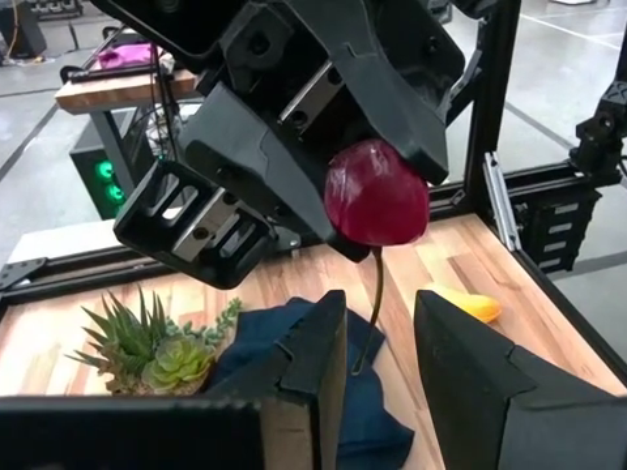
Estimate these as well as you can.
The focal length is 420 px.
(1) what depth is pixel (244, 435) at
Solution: roughly 1.4 inches
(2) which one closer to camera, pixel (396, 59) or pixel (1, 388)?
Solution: pixel (396, 59)
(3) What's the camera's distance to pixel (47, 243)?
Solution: roughly 29.5 inches
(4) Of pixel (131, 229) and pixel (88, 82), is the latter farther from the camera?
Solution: yes
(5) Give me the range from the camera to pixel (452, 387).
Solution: roughly 3.0 inches
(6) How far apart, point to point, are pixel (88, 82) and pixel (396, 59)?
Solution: roughly 68.7 inches
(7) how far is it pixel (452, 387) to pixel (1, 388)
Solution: roughly 24.3 inches
